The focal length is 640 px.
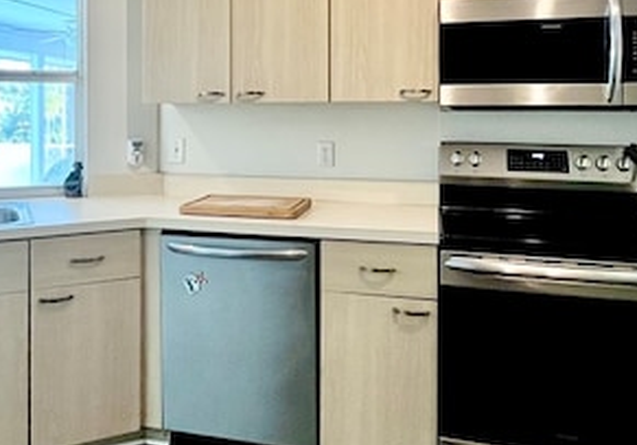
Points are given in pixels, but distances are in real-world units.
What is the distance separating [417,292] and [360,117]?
3.14 ft

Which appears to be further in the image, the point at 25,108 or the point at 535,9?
the point at 25,108

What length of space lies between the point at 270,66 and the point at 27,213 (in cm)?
112

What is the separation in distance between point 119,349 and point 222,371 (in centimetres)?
40

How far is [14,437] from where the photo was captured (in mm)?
2173

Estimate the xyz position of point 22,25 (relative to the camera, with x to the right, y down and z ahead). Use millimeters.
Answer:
(-1351, -900, 2738)

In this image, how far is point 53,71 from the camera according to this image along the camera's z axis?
2.80 meters

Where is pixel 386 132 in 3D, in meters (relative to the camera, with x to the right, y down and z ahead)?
(0.28, -0.39, 2.75)

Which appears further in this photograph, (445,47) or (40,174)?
(40,174)

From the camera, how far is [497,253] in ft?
6.50

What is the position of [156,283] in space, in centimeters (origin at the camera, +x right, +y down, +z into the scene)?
(-62, 23, 239)

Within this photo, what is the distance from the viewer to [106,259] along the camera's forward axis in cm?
230

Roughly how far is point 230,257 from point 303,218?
12.0 inches

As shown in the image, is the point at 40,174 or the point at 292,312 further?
the point at 40,174

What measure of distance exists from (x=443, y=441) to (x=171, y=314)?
1028 mm

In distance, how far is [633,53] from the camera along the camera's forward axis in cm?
216

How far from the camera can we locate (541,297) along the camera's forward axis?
1.95 m

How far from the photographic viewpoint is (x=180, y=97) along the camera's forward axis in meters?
2.61

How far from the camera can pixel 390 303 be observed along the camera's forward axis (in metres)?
2.14

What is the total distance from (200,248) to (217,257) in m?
0.07

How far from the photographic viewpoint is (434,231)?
6.88 feet
